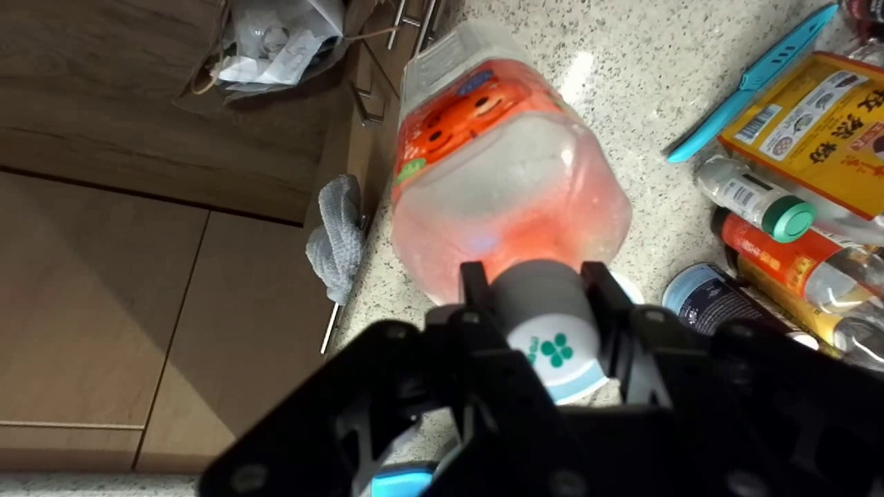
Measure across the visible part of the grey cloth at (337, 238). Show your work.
Physical size ≈ 14.3 cm
Edge pixels: (326, 287), (353, 176)
Size in pixels = √((353 − 326)² + (287 − 176)²) = 114 px
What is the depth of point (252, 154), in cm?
125.8
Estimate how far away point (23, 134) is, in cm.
110.2
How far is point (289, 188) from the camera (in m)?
1.330
